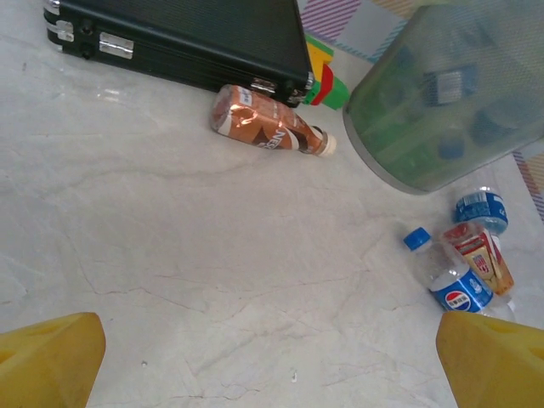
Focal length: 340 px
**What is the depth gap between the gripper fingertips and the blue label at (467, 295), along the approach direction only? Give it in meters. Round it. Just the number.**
0.24

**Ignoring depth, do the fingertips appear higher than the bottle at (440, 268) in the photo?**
Nope

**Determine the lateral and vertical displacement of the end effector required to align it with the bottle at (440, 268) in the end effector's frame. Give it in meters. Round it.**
right 0.21, then down 0.18

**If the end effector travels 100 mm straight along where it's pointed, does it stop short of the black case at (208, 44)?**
Yep

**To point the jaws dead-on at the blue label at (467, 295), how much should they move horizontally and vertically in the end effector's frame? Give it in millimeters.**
right 237, then down 195

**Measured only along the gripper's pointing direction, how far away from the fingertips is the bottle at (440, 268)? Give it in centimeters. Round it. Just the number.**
26

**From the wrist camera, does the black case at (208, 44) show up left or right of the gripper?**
left

